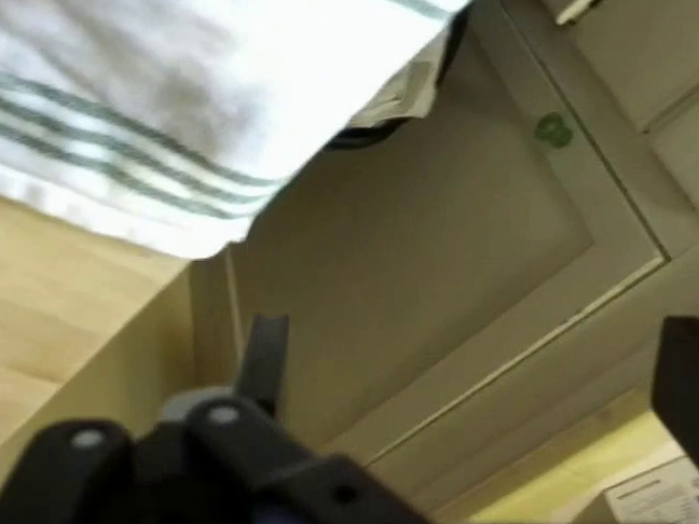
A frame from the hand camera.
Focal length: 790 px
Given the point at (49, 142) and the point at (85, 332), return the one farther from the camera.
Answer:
My answer is the point at (85, 332).
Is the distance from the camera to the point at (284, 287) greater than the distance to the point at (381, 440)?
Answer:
Yes.
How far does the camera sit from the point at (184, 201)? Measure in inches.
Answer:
I'd say 13.0 inches.
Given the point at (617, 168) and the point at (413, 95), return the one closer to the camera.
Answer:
Looks like the point at (617, 168).
